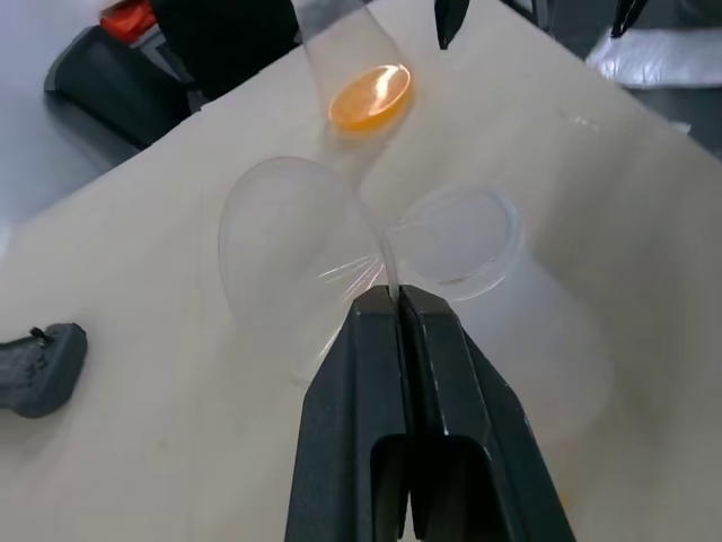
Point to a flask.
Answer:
[358,79]

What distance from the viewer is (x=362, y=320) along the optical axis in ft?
0.240

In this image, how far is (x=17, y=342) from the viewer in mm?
527

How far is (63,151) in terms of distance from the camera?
94.5cm

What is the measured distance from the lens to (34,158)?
87.8 centimetres

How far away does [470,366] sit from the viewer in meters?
0.065

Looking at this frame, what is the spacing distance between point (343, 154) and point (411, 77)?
0.409ft

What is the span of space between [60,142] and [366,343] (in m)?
1.130

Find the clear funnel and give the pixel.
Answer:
(297,242)

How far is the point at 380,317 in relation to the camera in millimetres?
74

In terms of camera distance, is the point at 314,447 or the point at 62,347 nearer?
the point at 314,447

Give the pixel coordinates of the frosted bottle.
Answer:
(486, 282)

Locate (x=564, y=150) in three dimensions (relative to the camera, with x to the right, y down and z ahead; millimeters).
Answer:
(158, -94, 340)

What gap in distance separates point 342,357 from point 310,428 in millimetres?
13

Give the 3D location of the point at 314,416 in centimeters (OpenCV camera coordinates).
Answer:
(-0.6, 2.0, 6.2)

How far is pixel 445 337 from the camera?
0.070 metres

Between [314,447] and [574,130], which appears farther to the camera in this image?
[574,130]

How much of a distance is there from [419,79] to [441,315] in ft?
1.552

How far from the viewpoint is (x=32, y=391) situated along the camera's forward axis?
1.448 ft
